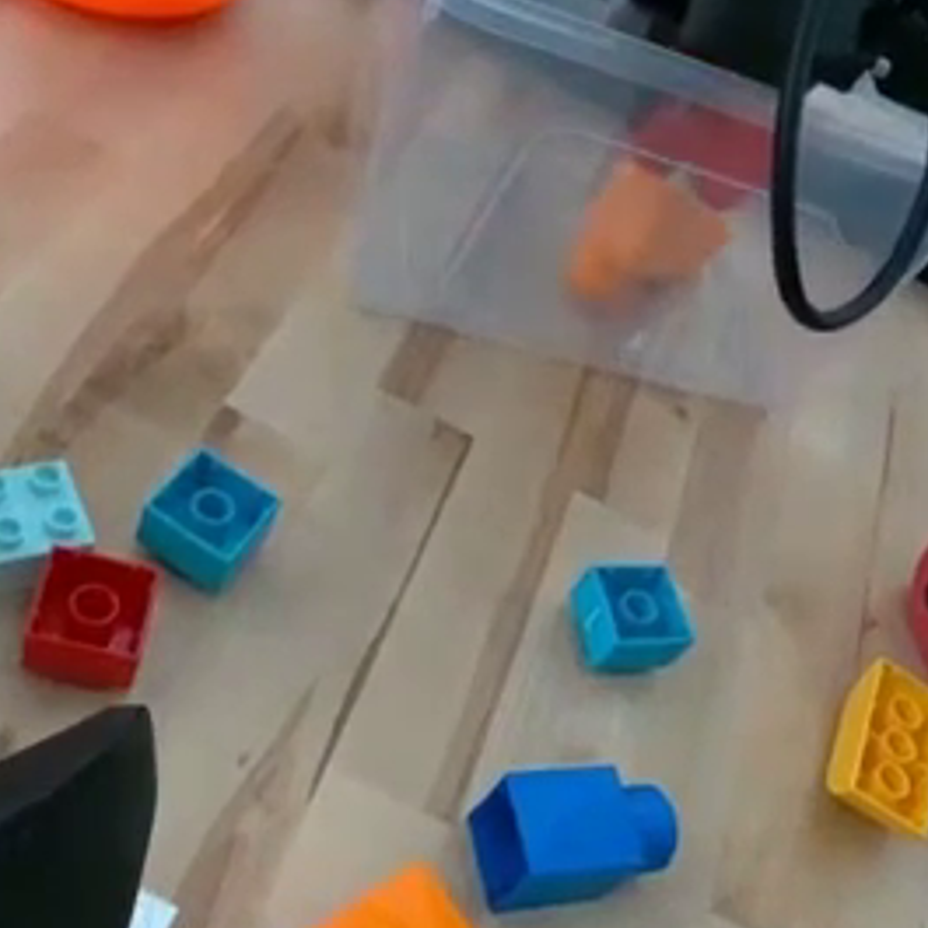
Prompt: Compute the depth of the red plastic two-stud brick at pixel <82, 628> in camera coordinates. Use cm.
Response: 31.7 cm

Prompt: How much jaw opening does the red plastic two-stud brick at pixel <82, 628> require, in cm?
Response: 3.2 cm

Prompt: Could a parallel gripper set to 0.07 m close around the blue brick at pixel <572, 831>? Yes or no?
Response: yes

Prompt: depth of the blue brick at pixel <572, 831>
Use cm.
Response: 32.5 cm

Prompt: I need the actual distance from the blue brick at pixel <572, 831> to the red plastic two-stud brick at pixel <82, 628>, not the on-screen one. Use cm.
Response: 15.0 cm

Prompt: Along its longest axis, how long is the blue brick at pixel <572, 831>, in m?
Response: 0.061 m

